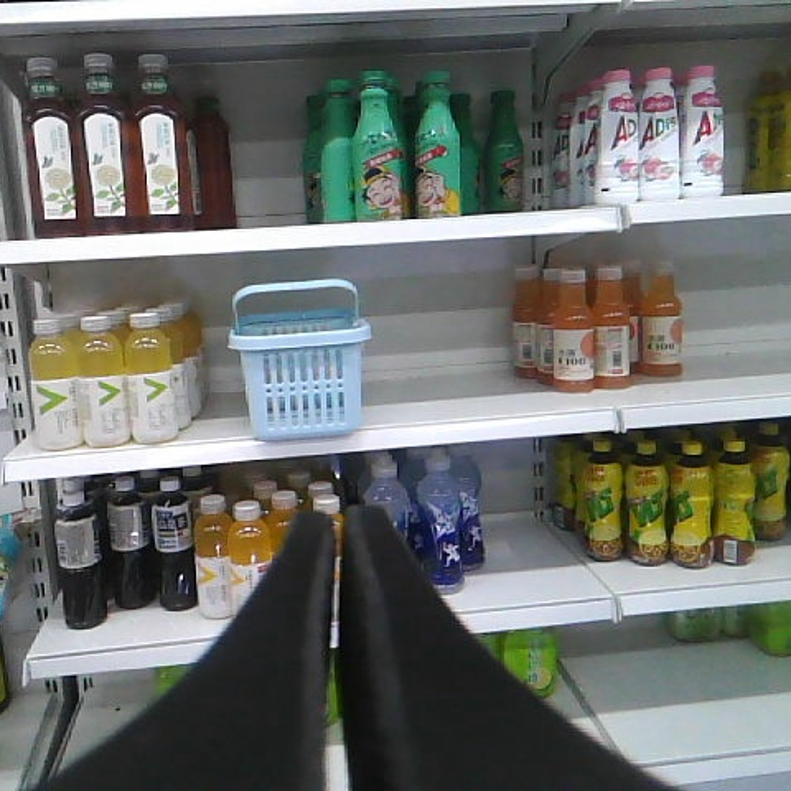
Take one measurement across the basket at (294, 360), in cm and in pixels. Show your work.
True span: about 16.3 cm
Edges: (241, 365), (361, 354)
Apparent span = sqrt((361 - 241)^2 + (365 - 354)^2) = 121 px
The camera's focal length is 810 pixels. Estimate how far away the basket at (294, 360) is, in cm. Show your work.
Depth = focal length * true span / apparent span = 810 * 16.3 / 121 = 109.1 cm
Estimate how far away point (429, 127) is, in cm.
114.8
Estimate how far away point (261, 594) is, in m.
0.095
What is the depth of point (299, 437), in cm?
113.2
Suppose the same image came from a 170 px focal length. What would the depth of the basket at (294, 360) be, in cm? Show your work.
Depth = focal length * true span / apparent span = 170 * 16.3 / 121 = 22.9 cm
